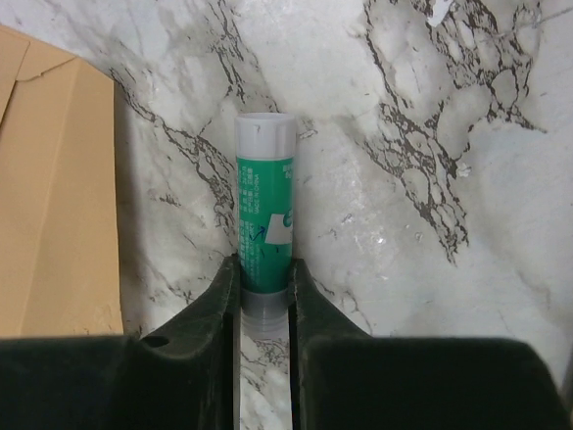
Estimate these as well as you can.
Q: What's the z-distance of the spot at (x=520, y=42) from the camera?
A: Approx. 0.127 m
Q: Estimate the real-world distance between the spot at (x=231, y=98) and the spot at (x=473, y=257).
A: Approx. 0.113 m
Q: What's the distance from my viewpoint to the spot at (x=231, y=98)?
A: Approx. 0.132 m
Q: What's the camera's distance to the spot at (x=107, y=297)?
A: Approx. 0.138 m
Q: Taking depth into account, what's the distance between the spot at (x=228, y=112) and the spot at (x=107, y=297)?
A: Approx. 0.079 m
